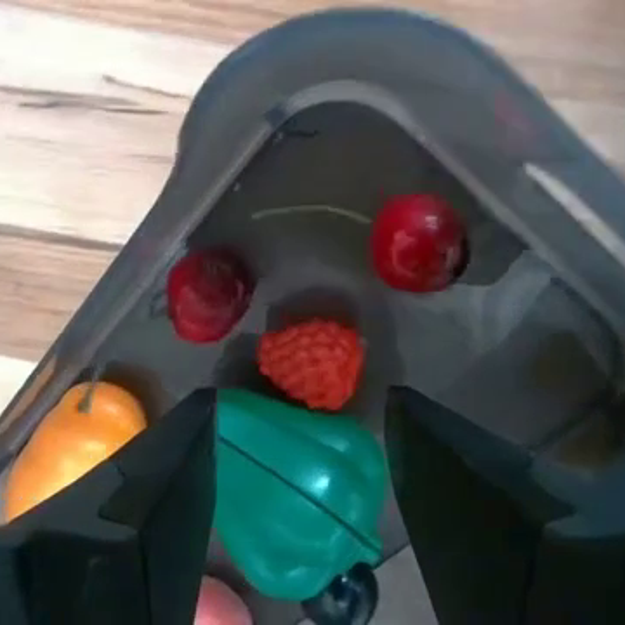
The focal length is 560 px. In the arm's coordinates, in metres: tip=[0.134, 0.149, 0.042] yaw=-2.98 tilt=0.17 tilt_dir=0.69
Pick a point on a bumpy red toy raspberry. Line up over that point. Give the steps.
Bumpy red toy raspberry: at (311, 355)
Going straight down, the gripper lands at: (318, 332)
Gap right in the image ≈ -0.001 m
Gap up in the image ≈ -0.005 m
Image right, in the arm's axes = (cos(yaw), sin(yaw)) = (cos(-2.98), sin(-2.98)) = (-0.987, -0.161)
Image up, in the arm's axes = (-sin(yaw), cos(yaw)) = (0.161, -0.987)
Move = gap right × image right + gap up × image up = -0.001 × (-0.987, -0.161) + (-0.005) × (0.161, -0.987) = (0.000, 0.005) m
Goal = tip + move = (0.134, 0.149) + (0.000, 0.005) = (0.134, 0.154) m
Length of the move = √(0.000² + 0.005²) = 0.005 m
Lined up already (within 0.02 m)? 0.005 < 0.02, so yes
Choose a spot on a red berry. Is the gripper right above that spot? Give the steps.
Red berry: at (415, 242)
Going straight down, the gripper lands at: (318, 332)
Gap right in the image ≈ 0.021 m
Gap up in the image ≈ 0.024 m
Image right, in the arm's axes = (cos(yaw), sin(yaw)) = (cos(-2.98), sin(-2.98)) = (-0.987, -0.161)
Image up, in the arm's axes = (-sin(yaw), cos(yaw)) = (0.161, -0.987)
Move = gap right × image right + gap up × image up = 0.021 × (-0.987, -0.161) + 0.024 × (0.161, -0.987) = (-0.017, -0.027) m
Goal = tip + move = (0.134, 0.149) + (-0.017, -0.027) = (0.117, 0.122) m
Length of the move = √((-0.017)² + (-0.027)²) = 0.032 m
Lined up (within 0.02 m)? 0.032 ≥ 0.02, so no
